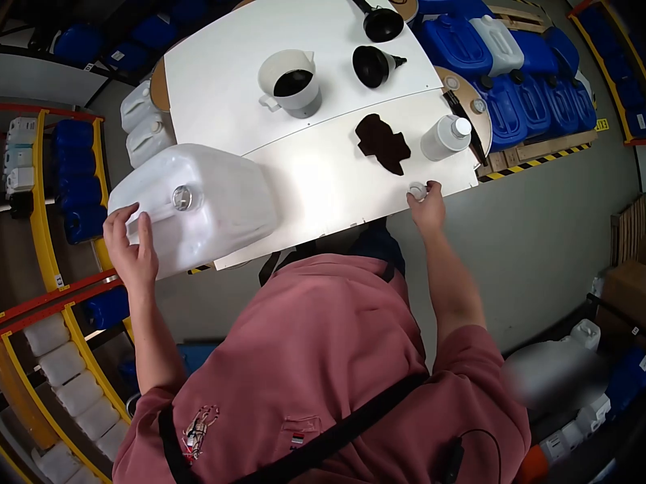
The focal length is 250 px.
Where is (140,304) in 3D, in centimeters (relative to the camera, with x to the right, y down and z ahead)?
(-27.1, 9.5, 28.9)

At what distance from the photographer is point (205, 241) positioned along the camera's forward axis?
1.195ft

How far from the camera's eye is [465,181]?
0.645 meters

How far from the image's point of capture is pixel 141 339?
11.45 inches

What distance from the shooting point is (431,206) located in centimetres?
52.9

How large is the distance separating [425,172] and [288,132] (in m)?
0.418

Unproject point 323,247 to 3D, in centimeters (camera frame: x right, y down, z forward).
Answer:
(0.1, 3.3, 139.4)

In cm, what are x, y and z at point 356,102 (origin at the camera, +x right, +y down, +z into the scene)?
(10.4, -40.8, 64.3)

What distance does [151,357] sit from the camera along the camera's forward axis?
0.290m

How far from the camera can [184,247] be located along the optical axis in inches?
13.98

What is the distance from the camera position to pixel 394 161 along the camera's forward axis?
2.155ft

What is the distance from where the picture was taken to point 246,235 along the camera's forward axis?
490mm

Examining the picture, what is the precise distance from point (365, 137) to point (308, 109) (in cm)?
18.4

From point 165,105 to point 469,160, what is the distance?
1.112 metres

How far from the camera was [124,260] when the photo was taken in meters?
0.269

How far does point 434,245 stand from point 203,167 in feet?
1.501
